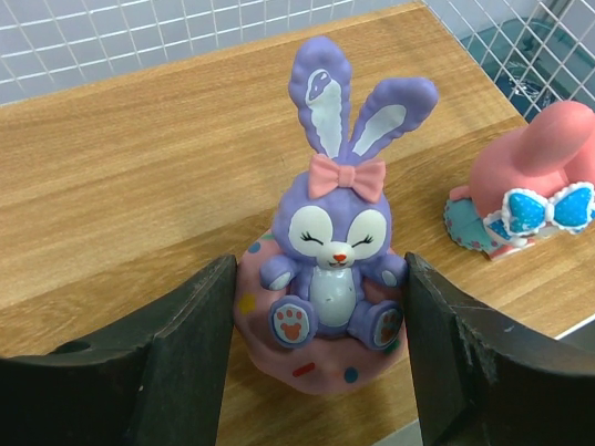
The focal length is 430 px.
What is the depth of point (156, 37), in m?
0.20
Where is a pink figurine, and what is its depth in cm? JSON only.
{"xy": [535, 182], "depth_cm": 13.4}
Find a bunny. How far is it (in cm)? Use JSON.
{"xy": [330, 229], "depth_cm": 12.1}
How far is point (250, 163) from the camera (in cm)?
18.9
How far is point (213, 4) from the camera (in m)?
0.20
